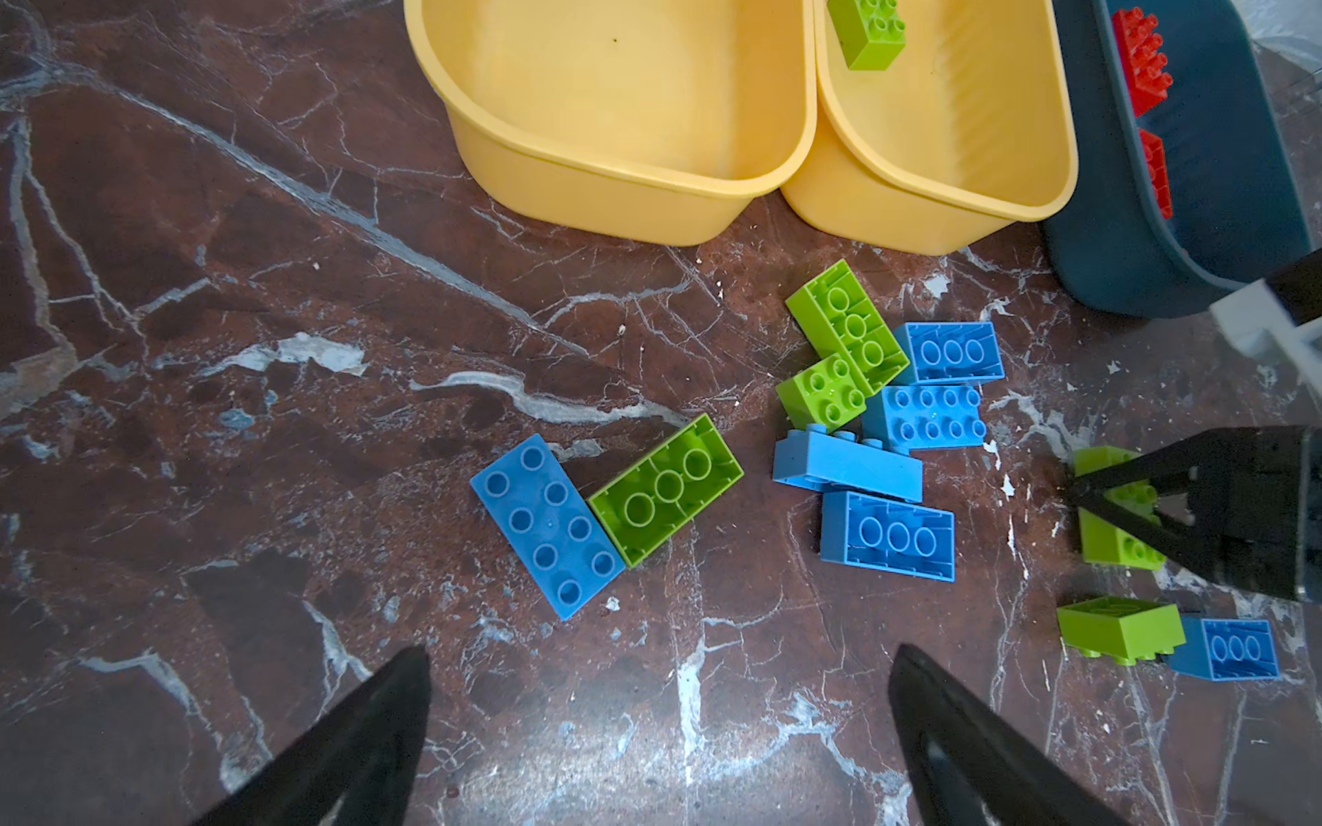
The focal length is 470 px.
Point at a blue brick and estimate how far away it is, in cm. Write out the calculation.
Position in the image: (544, 517)
Endpoints: (503, 456), (595, 595)
Apparent size = sqrt((595 - 503)**2 + (595 - 456)**2) = 167 px
True size ~ 6.4 cm
Depth = focal length * true size / apparent size = 470 * 6.4 / 167 = 18.0 cm
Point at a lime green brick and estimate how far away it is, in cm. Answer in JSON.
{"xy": [1126, 629], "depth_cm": 24.5}
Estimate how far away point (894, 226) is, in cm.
25.3
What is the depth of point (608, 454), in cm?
21.7
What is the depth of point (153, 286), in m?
0.179
